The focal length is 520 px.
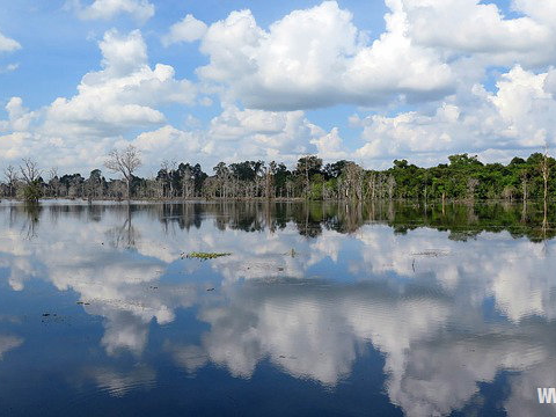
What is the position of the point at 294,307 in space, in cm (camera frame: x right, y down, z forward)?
(50, 293, 1534)

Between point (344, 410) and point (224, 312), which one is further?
point (224, 312)

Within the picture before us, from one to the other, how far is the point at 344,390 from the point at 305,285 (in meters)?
9.08

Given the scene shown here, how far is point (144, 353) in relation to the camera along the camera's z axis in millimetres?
11620

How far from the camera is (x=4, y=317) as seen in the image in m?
14.8

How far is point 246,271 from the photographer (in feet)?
71.0

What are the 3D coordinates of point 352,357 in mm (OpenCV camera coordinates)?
(1627, 3240, 11212)

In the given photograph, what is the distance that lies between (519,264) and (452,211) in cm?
5312

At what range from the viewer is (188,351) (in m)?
11.7

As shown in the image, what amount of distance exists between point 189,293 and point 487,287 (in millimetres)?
10272

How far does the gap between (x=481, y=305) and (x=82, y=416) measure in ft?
37.8

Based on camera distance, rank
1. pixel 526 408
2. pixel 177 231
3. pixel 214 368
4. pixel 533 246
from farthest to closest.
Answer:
pixel 177 231 > pixel 533 246 > pixel 214 368 > pixel 526 408

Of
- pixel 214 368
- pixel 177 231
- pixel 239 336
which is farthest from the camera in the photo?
pixel 177 231

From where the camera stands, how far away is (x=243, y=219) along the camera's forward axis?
2198 inches

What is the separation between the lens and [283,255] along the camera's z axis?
26.4 meters

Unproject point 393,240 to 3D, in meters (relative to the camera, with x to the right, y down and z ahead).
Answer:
(7.43, 2.06, 33.09)

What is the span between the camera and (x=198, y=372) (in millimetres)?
10524

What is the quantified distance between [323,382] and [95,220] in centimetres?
4727

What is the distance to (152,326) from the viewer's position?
13.7 m

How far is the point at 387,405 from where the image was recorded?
8.89m

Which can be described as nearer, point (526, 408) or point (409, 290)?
point (526, 408)

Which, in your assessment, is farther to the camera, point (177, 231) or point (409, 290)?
point (177, 231)

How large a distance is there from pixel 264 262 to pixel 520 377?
15.2 meters
